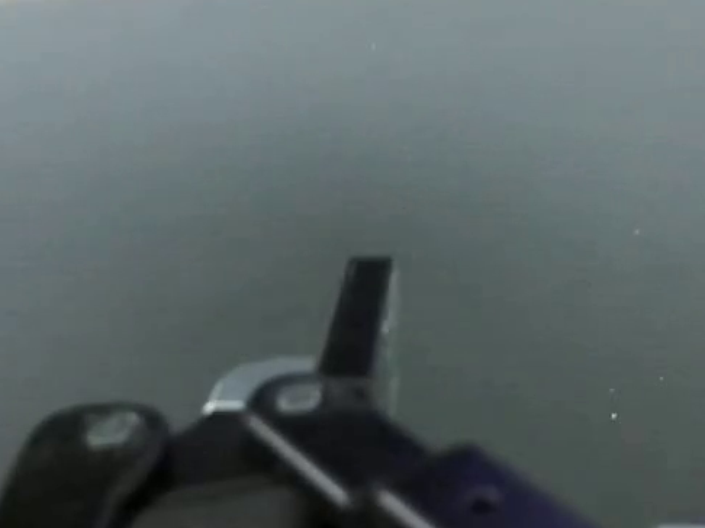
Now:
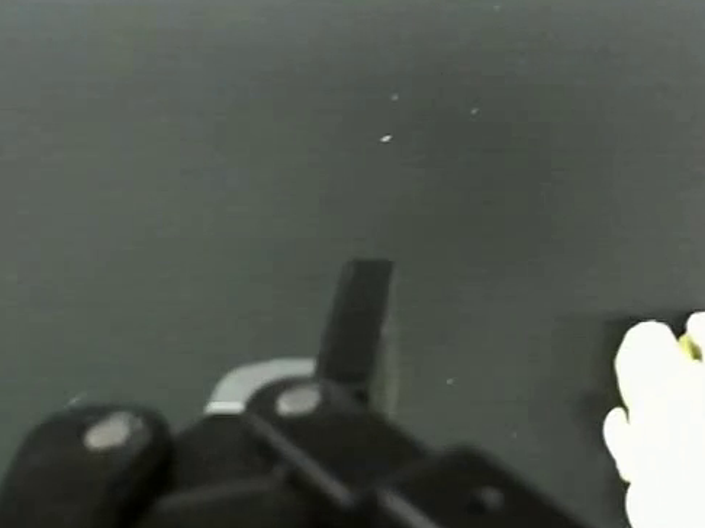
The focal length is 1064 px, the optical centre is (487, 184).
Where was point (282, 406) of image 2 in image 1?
on the gripper
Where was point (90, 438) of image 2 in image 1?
on the gripper
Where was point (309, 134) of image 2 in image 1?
[577, 429]
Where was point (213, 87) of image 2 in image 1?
[510, 426]
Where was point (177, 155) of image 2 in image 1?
hidden
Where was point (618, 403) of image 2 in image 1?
out of view
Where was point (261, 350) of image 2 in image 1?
out of view
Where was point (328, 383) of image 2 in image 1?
on the gripper
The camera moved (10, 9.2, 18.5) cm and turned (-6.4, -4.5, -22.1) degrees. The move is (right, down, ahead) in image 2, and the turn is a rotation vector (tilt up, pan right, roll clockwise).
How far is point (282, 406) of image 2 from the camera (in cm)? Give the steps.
In image 1: it moves with the camera, so can't triangulate
Estimated depth ~ 11.3 cm
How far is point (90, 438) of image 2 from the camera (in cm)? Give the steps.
In image 1: it moves with the camera, so can't triangulate
Estimated depth ~ 10.4 cm
